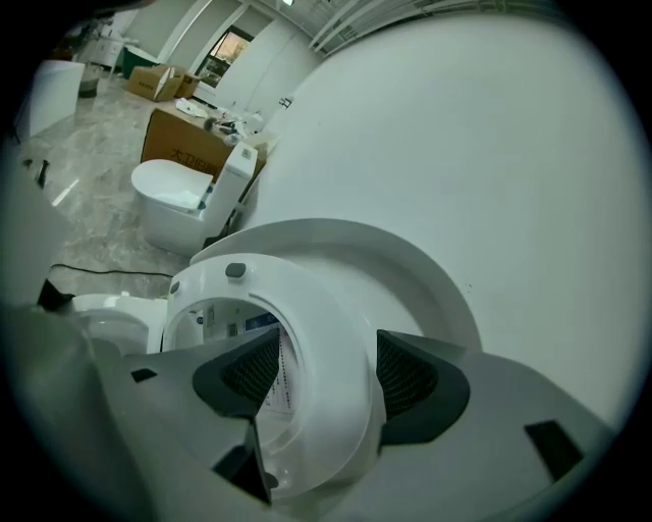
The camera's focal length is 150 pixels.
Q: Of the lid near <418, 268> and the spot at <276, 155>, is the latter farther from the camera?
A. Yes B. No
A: A
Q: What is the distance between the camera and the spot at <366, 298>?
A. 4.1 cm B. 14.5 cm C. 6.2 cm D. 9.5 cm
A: B
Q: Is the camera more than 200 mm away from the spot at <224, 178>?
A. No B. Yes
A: B
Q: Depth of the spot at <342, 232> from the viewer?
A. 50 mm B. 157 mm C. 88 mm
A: B
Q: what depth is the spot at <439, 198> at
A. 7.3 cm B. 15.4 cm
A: B
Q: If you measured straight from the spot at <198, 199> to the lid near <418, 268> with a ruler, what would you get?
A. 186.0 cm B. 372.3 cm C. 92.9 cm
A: C
